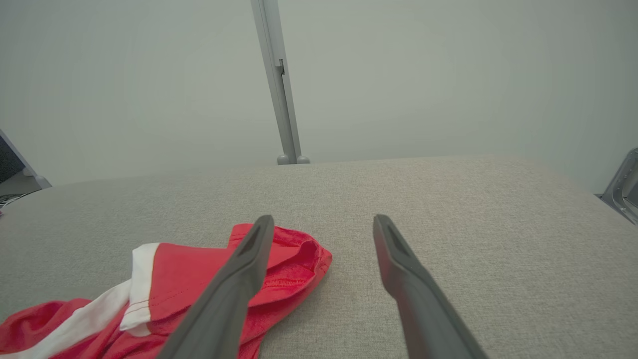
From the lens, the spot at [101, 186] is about 47.1 cm away.
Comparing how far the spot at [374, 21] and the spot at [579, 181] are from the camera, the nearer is the spot at [374, 21].
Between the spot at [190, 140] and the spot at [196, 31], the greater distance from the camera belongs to the spot at [190, 140].
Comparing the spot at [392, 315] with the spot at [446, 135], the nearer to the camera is the spot at [392, 315].
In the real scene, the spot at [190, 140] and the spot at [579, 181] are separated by 121.4 cm, point to point.
